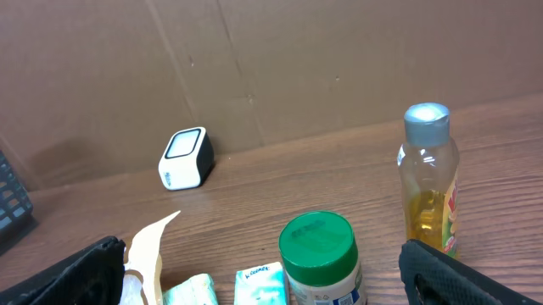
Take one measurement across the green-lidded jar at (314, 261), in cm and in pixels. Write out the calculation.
Real span ≈ 6.2 cm
Edge pixels: (284, 267), (358, 254)
Apparent span = √((358 - 284)² + (267 - 254)²) = 75 px
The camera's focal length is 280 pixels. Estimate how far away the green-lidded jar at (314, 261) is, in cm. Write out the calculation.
Depth = focal length · real span / apparent span = 280 · 6.2 / 75 = 23.1 cm
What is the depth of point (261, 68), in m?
0.579
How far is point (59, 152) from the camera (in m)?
0.788
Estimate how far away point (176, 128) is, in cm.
67.9
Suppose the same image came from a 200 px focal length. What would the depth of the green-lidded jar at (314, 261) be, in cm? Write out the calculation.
Depth = focal length · real span / apparent span = 200 · 6.2 / 75 = 16.5 cm
